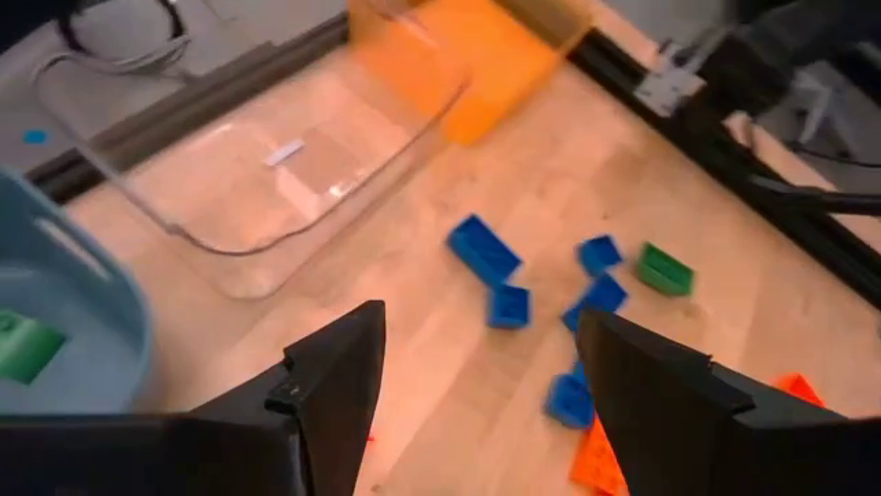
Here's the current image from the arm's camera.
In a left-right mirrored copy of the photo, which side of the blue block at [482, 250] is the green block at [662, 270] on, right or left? left
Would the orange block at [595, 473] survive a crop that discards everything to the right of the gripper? no
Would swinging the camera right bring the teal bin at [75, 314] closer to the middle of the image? no
